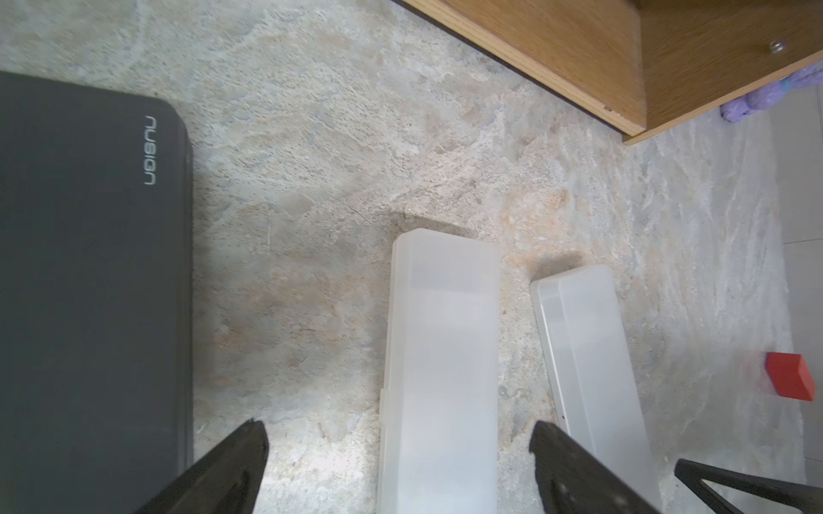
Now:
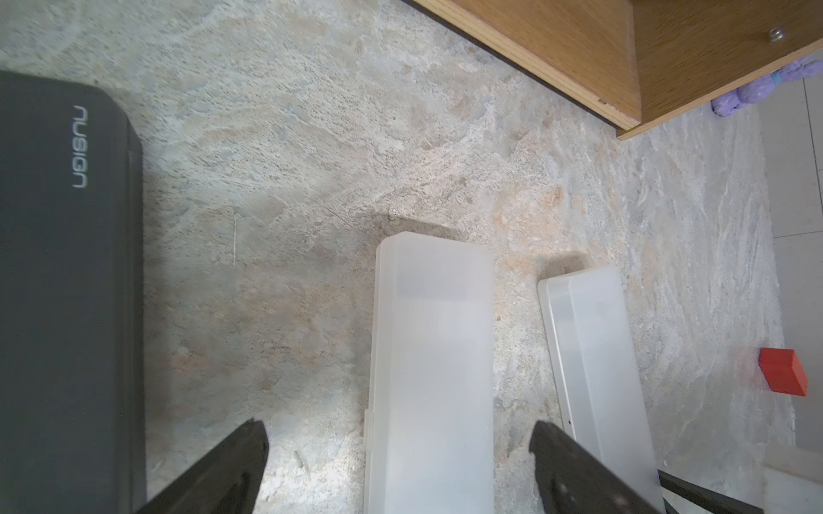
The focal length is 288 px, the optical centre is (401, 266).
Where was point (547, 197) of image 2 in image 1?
[552, 199]
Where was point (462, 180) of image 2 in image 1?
[472, 182]
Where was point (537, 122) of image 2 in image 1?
[544, 128]
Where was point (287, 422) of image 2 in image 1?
[312, 396]
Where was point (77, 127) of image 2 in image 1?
[148, 134]
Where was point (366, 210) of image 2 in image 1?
[384, 208]
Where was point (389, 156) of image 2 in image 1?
[406, 159]
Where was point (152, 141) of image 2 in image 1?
[201, 145]
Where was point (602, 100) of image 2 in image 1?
[608, 108]
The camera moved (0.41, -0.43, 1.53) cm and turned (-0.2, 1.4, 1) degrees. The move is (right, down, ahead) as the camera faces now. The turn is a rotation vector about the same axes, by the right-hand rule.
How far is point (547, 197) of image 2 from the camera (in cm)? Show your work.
In image 1: (552, 199)
Lens distortion: small
Corrected for the turn = (552, 199) rotated by (0.2, -1.4, -1) degrees = (542, 196)
Shift in x = 542 − 547 = -5 px, too small to triangulate
Depth ≈ 23.6 cm
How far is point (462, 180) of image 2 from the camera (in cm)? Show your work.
In image 1: (472, 182)
Lens distortion: small
Corrected for the turn = (472, 182) rotated by (0.2, -1.4, -1) degrees = (463, 180)
Shift in x = 463 − 462 = 1 px, too small to triangulate
Depth ≈ 19.9 cm
